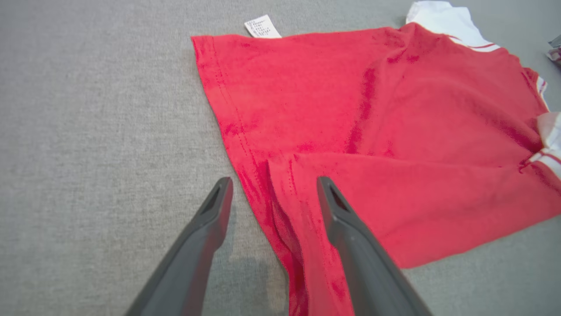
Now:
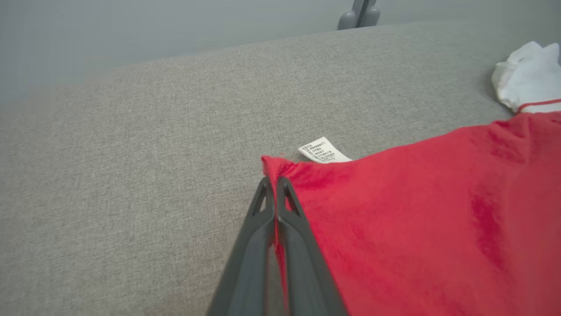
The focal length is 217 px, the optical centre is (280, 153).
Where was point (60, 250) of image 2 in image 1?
[50, 31]
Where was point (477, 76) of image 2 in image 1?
[399, 15]
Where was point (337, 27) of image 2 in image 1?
out of view
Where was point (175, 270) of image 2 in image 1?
[138, 53]
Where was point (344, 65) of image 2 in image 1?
out of view
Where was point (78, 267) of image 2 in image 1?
[63, 41]
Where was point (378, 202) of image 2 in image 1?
[292, 46]
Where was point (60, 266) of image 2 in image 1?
[48, 39]
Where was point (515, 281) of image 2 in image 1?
[367, 98]
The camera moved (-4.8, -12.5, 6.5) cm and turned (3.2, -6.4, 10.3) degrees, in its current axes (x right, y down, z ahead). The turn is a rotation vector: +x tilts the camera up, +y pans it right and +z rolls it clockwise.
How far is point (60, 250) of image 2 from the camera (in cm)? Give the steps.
In image 1: (50, 31)
Lens distortion: too large to triangulate
Estimated depth ≈ 13.8 cm
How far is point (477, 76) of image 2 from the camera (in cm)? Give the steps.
In image 1: (399, 15)
Lens distortion: too large to triangulate
Estimated depth ≈ 22.5 cm
